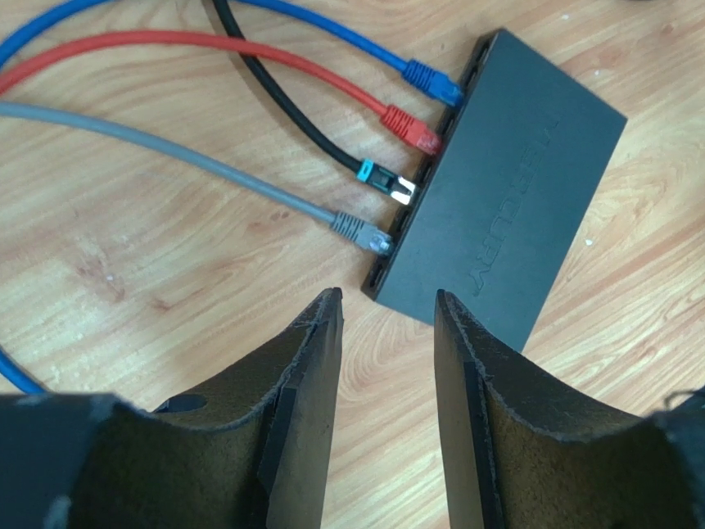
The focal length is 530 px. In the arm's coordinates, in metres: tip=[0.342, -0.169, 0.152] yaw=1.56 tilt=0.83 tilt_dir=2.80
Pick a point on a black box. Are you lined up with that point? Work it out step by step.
Black box: at (483, 231)
Going straight down, the gripper lands at: (301, 249)
Gap right in the image: about 0.096 m
Gap up in the image: about 0.010 m
Image right, in the arm's axes = (cos(yaw), sin(yaw)) = (cos(1.56), sin(1.56)) = (0.011, 1.000)
Image up, in the arm's axes = (-sin(yaw), cos(yaw)) = (-1.000, 0.011)
Move = gap right * image right + gap up * image up = 0.096 * (0.011, 1.000) + 0.010 * (-1.000, 0.011) = (-0.009, 0.096) m
Goal = tip + move = (0.342, -0.169) + (-0.009, 0.096) = (0.333, -0.073) m
Length of the move = sqrt((-0.009)^2 + 0.096^2) = 0.096 m
Lined up (within 0.02 m)? 0.096 >= 0.02, so no
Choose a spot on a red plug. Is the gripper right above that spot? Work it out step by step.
Red plug: at (410, 128)
Going straight down, the gripper lands at: (301, 249)
Gap right in the image: about 0.053 m
Gap up in the image: about 0.064 m
Image right, in the arm's axes = (cos(yaw), sin(yaw)) = (cos(1.56), sin(1.56)) = (0.011, 1.000)
Image up, in the arm's axes = (-sin(yaw), cos(yaw)) = (-1.000, 0.011)
Move = gap right * image right + gap up * image up = 0.053 * (0.011, 1.000) + 0.064 * (-1.000, 0.011) = (-0.063, 0.054) m
Goal = tip + move = (0.342, -0.169) + (-0.063, 0.054) = (0.279, -0.115) m
Length of the move = sqrt((-0.063)^2 + 0.054^2) = 0.083 m
Lined up (within 0.02 m)? 0.083 >= 0.02, so no
